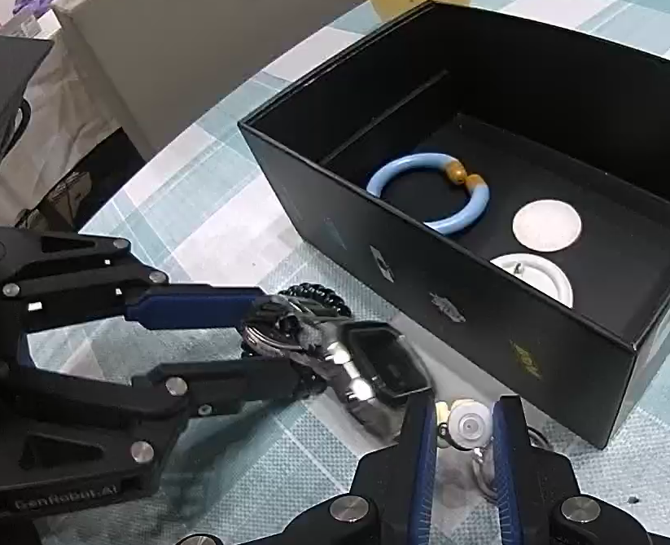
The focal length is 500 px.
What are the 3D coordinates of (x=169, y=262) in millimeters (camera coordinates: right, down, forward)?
(-97, -6, 282)

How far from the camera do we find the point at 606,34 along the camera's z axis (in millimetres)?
287

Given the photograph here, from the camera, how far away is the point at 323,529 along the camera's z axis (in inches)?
2.88

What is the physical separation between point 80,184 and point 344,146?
1098mm

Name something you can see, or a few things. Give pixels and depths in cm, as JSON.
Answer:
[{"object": "small white earring", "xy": [472, 425], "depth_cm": 12.7}]

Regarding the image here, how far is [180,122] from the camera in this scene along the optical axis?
445 millimetres

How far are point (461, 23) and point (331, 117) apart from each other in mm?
78

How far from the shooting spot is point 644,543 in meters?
0.056

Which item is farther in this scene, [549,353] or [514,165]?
[514,165]

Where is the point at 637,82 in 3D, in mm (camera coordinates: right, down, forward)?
(113, -76, 159)

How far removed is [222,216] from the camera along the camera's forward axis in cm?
28.9

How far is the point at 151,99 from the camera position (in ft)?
1.368

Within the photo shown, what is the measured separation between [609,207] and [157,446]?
200 millimetres

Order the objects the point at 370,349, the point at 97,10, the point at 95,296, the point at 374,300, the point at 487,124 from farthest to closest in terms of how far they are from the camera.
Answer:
the point at 97,10
the point at 487,124
the point at 374,300
the point at 95,296
the point at 370,349

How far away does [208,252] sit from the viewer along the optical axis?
27.4cm

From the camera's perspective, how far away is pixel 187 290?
7.77 inches

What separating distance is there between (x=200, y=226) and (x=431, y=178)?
0.451 ft

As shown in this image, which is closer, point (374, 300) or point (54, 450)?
point (54, 450)
